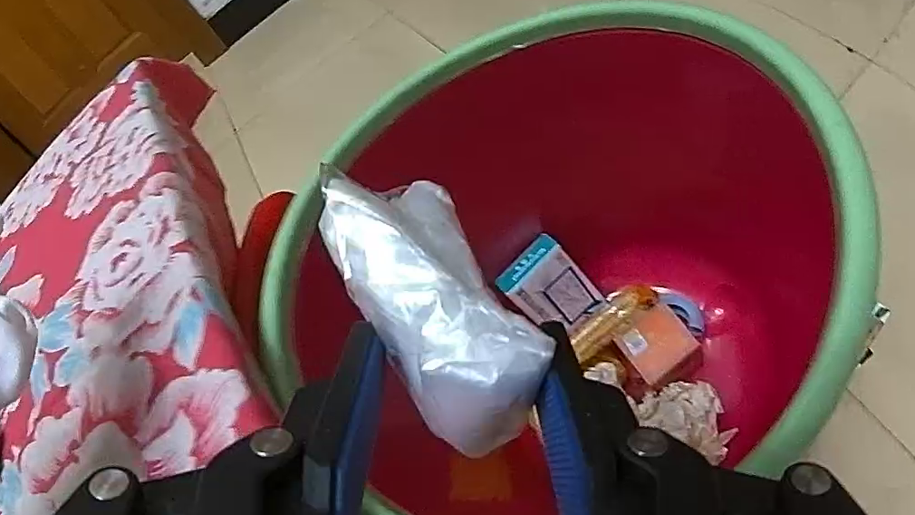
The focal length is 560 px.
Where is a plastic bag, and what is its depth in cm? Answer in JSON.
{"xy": [474, 363], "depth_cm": 10.4}
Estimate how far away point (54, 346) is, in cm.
24.0
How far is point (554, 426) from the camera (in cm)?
9.2
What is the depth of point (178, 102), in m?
0.451
